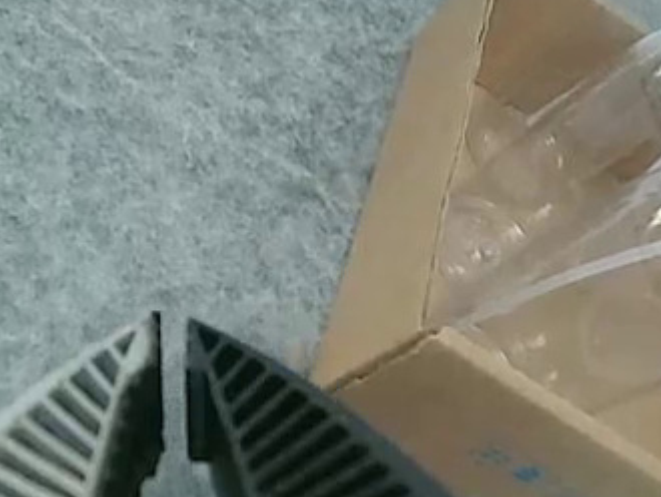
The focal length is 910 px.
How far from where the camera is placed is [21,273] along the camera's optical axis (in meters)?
0.194

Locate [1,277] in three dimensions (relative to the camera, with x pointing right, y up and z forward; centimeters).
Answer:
(-7.1, -0.6, 19.1)

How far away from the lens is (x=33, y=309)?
19.3cm

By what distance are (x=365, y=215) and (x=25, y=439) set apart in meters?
0.162

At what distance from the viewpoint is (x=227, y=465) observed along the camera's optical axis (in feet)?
0.361

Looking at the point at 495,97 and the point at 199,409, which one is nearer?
the point at 199,409

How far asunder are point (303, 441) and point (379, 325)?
0.101 metres

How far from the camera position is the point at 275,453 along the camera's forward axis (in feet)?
0.348

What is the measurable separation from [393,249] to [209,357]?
3.96 inches

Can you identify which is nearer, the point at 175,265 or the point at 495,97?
the point at 175,265

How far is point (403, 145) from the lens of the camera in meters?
0.259

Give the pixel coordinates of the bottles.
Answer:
(643,303)

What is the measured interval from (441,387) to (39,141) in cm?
10.7

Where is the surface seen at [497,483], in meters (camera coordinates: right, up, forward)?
(0.039, -0.055, 0.218)

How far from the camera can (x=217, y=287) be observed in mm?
221

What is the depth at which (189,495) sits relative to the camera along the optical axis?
0.187 m

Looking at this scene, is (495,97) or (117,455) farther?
(495,97)

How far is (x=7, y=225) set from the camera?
0.195 meters
